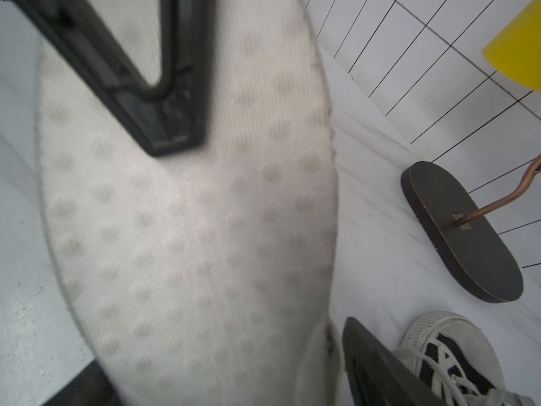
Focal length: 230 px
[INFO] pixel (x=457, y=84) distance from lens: 43.9 cm
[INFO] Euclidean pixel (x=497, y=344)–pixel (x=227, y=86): 46.0 cm
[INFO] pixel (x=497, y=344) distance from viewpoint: 33.6 cm
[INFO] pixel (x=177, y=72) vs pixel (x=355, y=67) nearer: Pixel (x=177, y=72)
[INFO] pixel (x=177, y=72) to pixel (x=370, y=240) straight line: 34.1 cm
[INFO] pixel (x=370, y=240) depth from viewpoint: 34.1 cm
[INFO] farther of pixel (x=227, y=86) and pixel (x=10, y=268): Pixel (x=10, y=268)
